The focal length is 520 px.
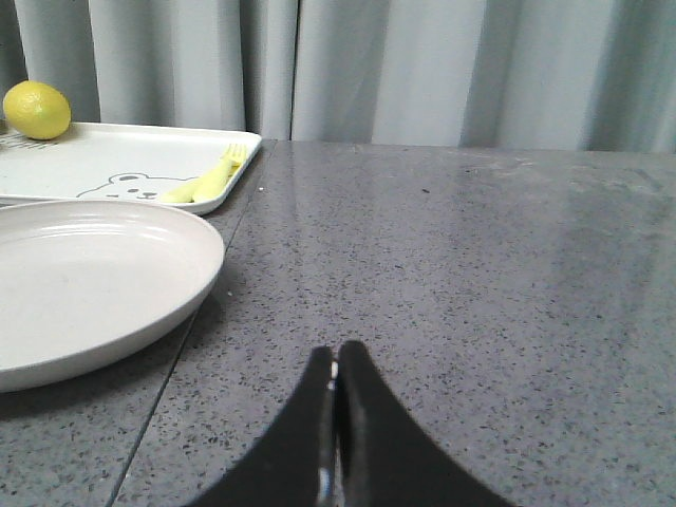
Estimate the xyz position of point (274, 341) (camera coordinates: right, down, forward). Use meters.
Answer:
(-0.033, 0.054, 0.279)

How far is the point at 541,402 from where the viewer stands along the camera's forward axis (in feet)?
0.806

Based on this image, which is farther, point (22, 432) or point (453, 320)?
point (453, 320)

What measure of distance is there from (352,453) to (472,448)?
0.531ft

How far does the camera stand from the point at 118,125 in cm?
65.5

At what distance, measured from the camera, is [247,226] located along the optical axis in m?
0.422

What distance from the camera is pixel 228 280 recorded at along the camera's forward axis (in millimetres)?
339

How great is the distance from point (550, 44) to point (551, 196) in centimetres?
24.8

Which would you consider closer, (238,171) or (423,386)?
(423,386)

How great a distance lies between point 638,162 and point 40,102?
2.345ft

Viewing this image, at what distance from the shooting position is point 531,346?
11.24 inches

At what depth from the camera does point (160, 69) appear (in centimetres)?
68.3

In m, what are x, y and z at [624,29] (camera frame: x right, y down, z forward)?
(0.356, -0.261, 0.644)

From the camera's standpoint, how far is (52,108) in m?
0.593

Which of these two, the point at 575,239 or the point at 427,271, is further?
the point at 575,239

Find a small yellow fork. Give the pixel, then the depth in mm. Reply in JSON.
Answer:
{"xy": [212, 180], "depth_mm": 482}

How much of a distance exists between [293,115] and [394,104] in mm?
135

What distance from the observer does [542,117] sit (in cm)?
69.5
